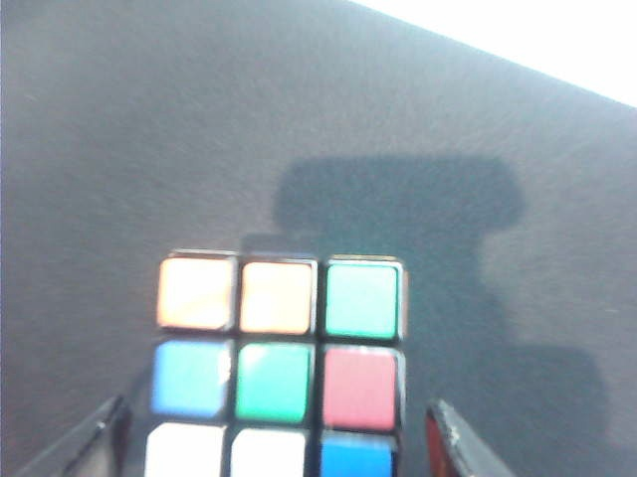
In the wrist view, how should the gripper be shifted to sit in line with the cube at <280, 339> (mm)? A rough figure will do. Left by 1 millimeter; up by 9 millimeters
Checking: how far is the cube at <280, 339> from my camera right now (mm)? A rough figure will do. 101 millimeters
